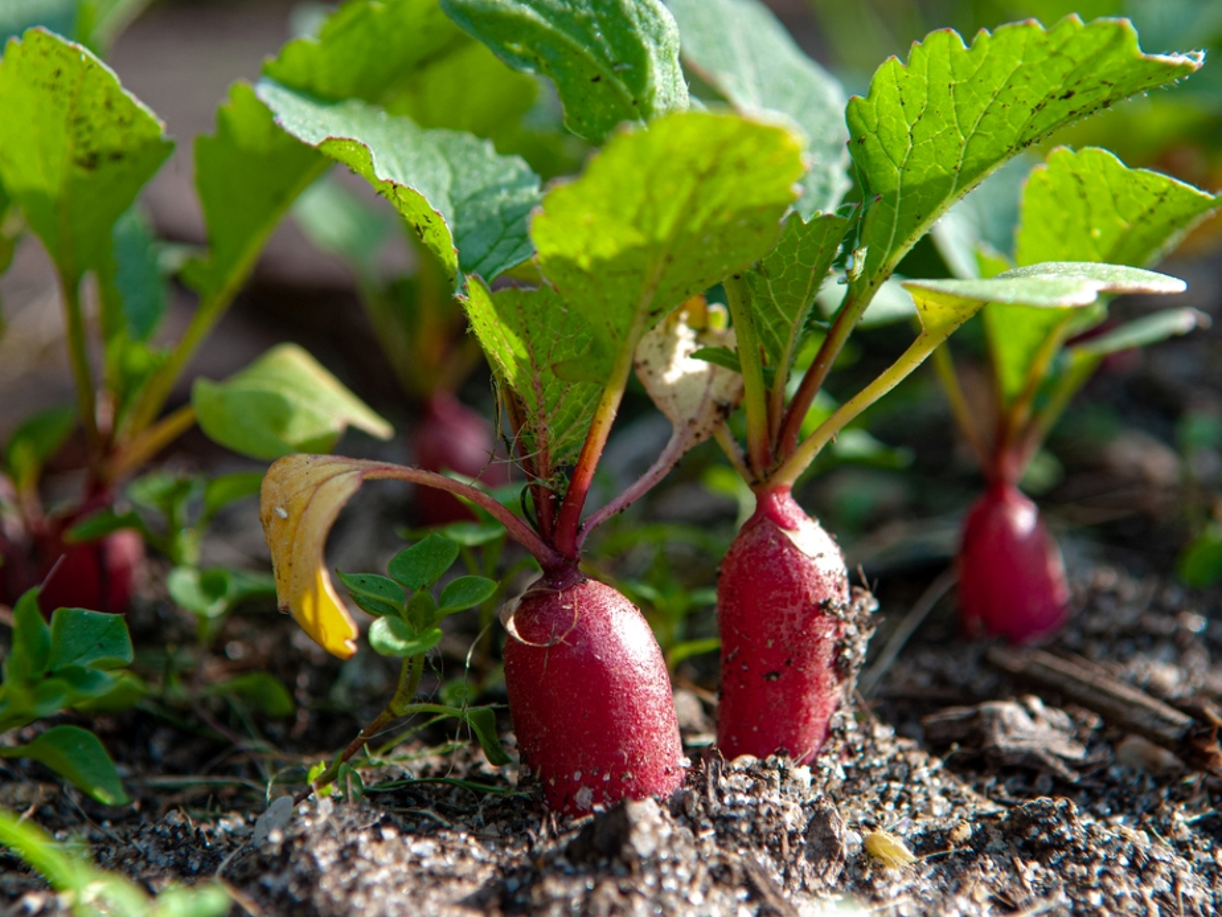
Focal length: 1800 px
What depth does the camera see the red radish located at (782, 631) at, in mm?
roughly 288 millimeters
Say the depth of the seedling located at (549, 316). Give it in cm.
roughly 27.6 centimeters
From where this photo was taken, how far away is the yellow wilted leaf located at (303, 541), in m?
roughly 0.268 meters
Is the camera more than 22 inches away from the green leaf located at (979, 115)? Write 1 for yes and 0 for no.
0
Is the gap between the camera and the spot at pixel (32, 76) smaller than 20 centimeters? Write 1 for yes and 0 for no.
0
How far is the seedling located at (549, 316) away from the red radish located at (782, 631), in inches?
roughly 2.5 inches
